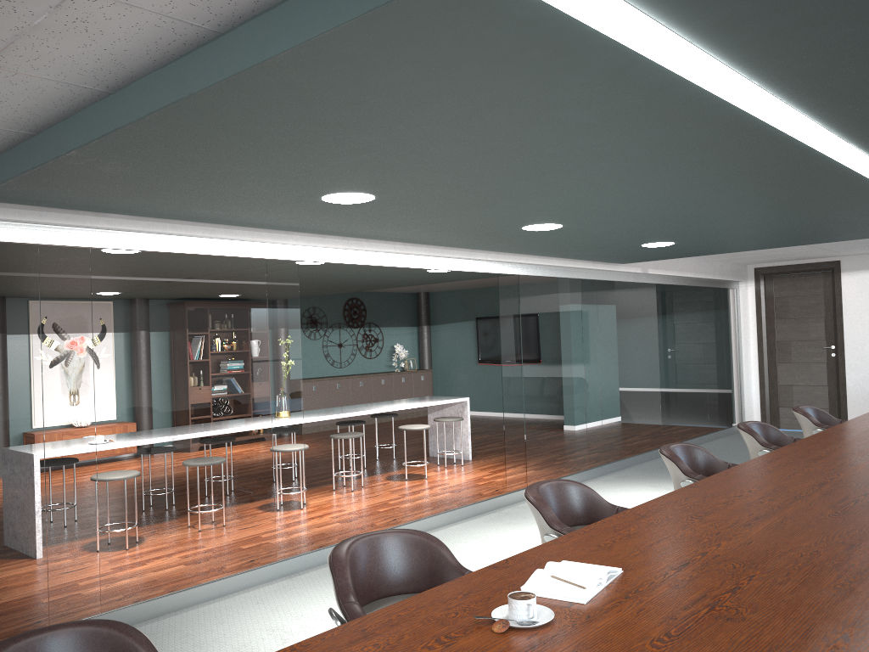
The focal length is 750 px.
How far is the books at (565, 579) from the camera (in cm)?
200.3
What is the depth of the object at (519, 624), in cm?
171.7
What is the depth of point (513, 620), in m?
1.725
